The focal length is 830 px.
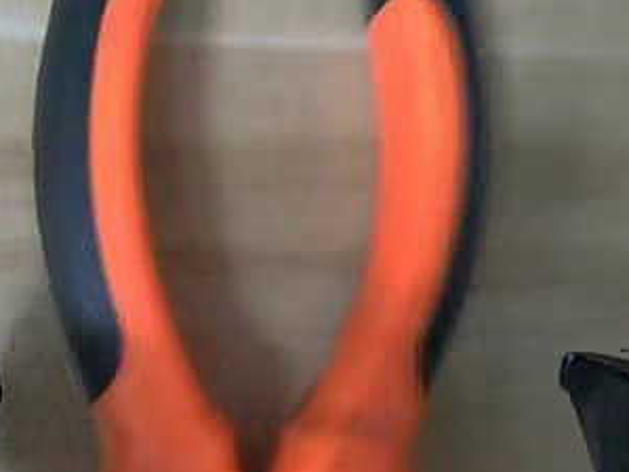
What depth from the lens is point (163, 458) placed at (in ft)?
0.305

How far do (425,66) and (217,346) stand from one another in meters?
0.047

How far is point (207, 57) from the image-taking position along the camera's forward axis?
0.402 feet

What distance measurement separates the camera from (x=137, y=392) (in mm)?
94

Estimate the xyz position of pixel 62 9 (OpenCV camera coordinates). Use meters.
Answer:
(-0.032, -0.028, 0.104)

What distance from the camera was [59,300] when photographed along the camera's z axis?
9.7 cm

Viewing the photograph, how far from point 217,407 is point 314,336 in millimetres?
17

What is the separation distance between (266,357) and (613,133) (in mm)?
68

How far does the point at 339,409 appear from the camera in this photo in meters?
0.101

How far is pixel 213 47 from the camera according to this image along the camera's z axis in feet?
0.404

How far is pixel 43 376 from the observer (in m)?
0.109

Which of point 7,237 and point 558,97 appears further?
point 558,97

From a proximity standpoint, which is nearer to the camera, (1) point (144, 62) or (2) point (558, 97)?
(1) point (144, 62)

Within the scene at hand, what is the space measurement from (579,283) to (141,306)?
0.070 meters

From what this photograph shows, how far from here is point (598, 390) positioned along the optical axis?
0.326 feet

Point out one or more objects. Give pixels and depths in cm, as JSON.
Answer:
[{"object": "orange pliers", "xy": [171, 449], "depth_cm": 9.3}]

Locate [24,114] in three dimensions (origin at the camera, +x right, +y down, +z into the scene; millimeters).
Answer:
(-41, -17, 116)
